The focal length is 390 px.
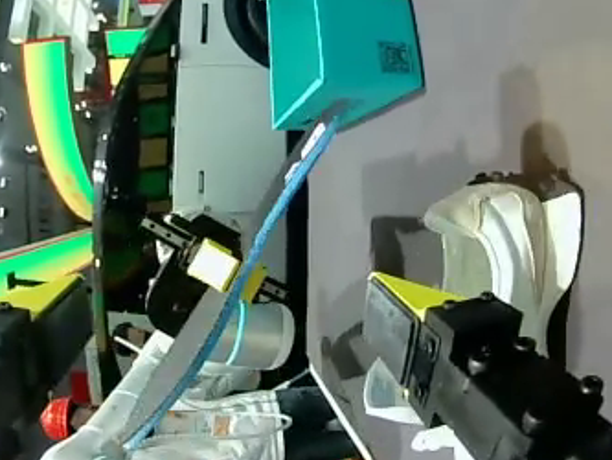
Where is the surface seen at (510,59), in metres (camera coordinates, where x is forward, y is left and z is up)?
(0.304, -0.199, 0.142)

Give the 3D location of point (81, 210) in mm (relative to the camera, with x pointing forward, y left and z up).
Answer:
(6353, 4087, 216)

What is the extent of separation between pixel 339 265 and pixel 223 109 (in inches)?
82.31

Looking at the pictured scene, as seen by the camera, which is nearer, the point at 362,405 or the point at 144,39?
the point at 362,405

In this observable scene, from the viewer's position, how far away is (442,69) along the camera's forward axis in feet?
1.371

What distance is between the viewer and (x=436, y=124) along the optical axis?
0.448m

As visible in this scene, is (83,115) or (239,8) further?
(83,115)

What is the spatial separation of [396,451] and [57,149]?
7.246 meters

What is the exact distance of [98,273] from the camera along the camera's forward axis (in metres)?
2.681

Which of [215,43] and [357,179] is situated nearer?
[357,179]

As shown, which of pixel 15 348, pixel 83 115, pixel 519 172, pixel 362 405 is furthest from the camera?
pixel 83 115

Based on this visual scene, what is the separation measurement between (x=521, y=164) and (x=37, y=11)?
27.076 feet

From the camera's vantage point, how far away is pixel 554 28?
9.48 inches

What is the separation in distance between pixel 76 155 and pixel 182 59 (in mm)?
4851

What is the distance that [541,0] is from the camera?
24.5 centimetres

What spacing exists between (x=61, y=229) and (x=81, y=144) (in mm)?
1723

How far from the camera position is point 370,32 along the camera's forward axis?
43.6 centimetres

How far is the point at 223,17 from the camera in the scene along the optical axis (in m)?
2.520

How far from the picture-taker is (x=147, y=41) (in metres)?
2.439

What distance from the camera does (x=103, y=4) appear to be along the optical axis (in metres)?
5.831

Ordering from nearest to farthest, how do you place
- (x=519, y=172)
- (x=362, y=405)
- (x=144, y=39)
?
1. (x=519, y=172)
2. (x=362, y=405)
3. (x=144, y=39)

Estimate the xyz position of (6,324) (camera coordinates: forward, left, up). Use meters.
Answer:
(0.063, 0.060, -0.024)

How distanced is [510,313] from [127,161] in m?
2.917
